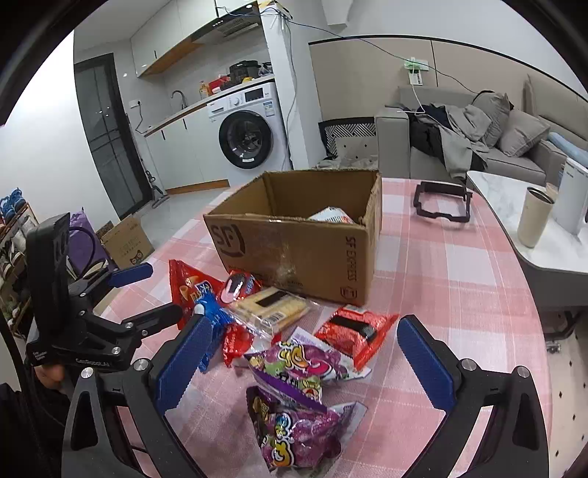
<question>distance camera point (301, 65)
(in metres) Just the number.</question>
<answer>1.32</answer>
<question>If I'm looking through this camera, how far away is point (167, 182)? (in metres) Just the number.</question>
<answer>2.44</answer>
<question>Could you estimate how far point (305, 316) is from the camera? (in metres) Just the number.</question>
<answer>0.25</answer>
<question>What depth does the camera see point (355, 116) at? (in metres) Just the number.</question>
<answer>1.77</answer>
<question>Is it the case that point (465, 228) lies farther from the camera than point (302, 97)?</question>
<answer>No</answer>
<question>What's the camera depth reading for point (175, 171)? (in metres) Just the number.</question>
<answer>2.26</answer>
